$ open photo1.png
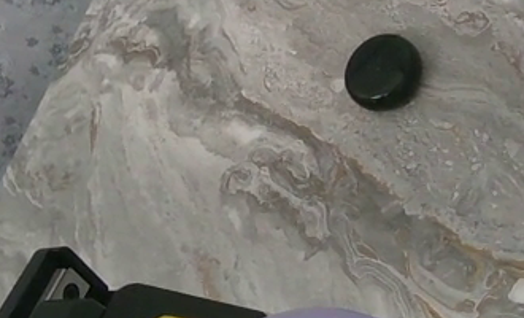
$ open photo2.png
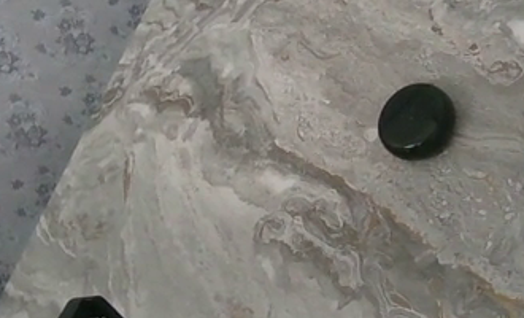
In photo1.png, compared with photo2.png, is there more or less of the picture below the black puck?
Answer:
More
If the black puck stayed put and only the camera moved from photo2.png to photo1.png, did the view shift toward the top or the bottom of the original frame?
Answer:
The bottom
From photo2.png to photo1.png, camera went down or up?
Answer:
Down
